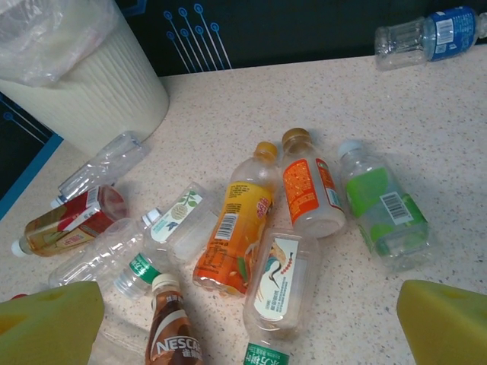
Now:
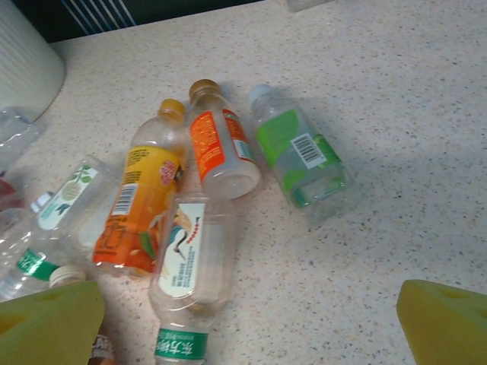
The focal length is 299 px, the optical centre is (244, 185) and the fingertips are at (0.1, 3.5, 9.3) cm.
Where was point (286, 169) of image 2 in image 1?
[374, 221]
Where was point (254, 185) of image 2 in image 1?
[338, 229]
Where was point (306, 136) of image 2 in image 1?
[394, 194]
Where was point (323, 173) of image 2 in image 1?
[409, 231]
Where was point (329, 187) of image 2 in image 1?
[414, 244]
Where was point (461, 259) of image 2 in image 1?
out of view
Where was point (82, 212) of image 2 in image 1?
[186, 231]
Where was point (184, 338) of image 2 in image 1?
[272, 355]
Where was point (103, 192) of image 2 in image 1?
[202, 215]
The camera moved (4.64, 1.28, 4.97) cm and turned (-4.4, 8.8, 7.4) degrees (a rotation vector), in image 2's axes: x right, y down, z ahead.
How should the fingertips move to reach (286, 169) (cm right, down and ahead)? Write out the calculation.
In image 1: (374, 221)
Lens distortion: small
With the camera's turn undone = (374, 221) rotated by (4.4, -8.8, -7.4) degrees = (324, 183)
Parallax in x = 324 - 286 = 38 px
Pixels from centre = 324 - 244 = 80 px
Depth = (focal length × move right - pixels from centre × move ahead) / parallax = (299 × 4.64 - 80 × 4.97) / 38 = (1387.36 - 397.6) / 38 = 989.76 / 38 = 26.0 cm
Right of the camera = (x - centre x) × depth / focal length = (286 - 244) × 26.0 / 299 = 3.7 cm
Down from the camera = (y - centre y) × depth / focal length = (169 - 185) × 26.0 / 299 = -1.4 cm
From the fingertips = (right, down, depth) - fingertips = (3.7, -1.4, 26.0) - (0.1, 3.5, 9.3) = (3.6, -4.9, 16.7) cm
Would the fingertips close on that exact spot? no
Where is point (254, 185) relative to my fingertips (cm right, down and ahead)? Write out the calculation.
In image 1: (338, 229)
Lens distortion: small
With the camera's turn undone = (338, 229) rotated by (4.4, -8.8, -7.4) degrees = (292, 196)
Parallax in x = 292 - 254 = 38 px
Pixels from centre = 292 - 244 = 48 px
Depth = (focal length × move right - pixels from centre × move ahead) / parallax = (299 × 4.64 - 48 × 4.97) / 38 = (1387.36 - 238.56) / 38 = 1148.8 / 38 = 30.2 cm
Right of the camera = (x - centre x) × depth / focal length = (254 - 244) × 30.2 / 299 = 1.0 cm
Down from the camera = (y - centre y) × depth / focal length = (185 - 185) × 30.2 / 299 = 0.0 cm
From the fingertips = (right, down, depth) - fingertips = (1.0, 0.0, 30.2) - (0.1, 3.5, 9.3) = (0.9, -3.5, 20.9) cm
Would the fingertips close on that exact spot? no
